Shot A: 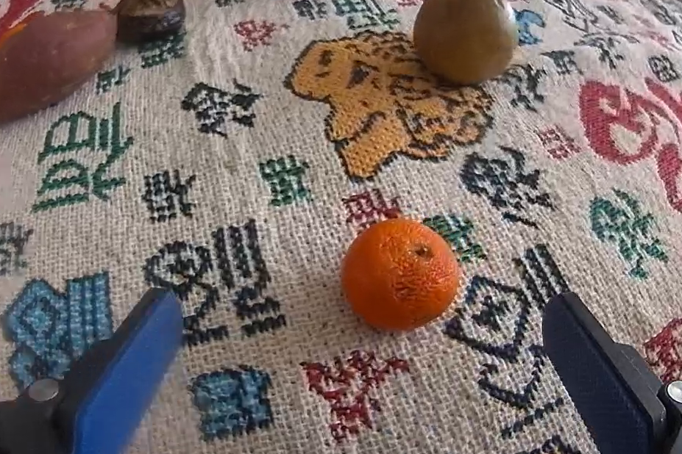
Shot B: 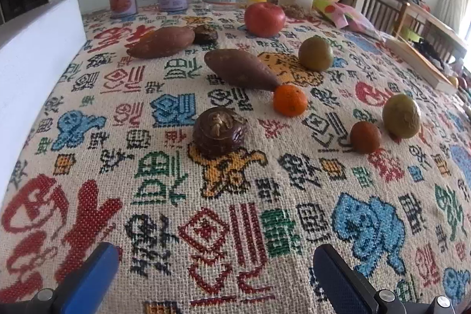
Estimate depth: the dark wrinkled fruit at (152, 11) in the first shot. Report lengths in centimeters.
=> 19.8 centimeters
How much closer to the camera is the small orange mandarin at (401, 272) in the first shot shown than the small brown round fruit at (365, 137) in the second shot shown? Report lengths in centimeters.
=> 6.2 centimeters
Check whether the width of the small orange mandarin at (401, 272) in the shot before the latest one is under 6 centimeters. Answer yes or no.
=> Yes
